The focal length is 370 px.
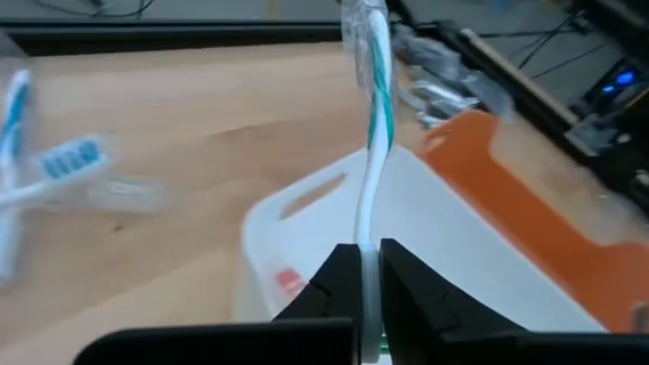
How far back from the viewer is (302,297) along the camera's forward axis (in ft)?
0.227

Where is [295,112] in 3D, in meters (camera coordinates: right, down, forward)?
(-0.028, -0.069, 0.365)

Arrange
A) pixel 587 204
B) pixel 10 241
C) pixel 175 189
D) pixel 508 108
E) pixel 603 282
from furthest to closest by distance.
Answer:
pixel 508 108
pixel 587 204
pixel 603 282
pixel 175 189
pixel 10 241

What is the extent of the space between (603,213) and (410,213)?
0.390m

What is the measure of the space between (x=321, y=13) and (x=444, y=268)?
2.624 m

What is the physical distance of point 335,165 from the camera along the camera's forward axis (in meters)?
0.216

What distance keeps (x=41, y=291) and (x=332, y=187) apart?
165 mm

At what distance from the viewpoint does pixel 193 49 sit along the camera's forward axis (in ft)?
1.205

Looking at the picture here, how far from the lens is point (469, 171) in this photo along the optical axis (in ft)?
1.161

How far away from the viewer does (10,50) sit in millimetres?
274

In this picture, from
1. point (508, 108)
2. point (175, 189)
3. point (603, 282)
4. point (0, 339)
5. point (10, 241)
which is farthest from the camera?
point (508, 108)

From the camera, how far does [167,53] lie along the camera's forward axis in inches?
13.65

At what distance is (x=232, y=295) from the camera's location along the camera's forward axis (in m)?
0.224

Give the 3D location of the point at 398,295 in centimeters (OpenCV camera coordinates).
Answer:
(1.6, 2.4, 7.8)

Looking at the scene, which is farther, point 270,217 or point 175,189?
point 175,189

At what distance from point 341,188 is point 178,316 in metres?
0.119

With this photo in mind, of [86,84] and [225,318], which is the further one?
[86,84]

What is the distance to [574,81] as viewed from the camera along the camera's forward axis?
3.113 m

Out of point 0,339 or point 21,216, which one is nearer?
point 0,339

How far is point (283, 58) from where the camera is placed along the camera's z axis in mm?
419

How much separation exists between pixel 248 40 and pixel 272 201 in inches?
11.38

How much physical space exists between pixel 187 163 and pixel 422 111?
0.970ft

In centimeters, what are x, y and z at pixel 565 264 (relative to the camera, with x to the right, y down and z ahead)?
(22.1, 7.5, 32.8)
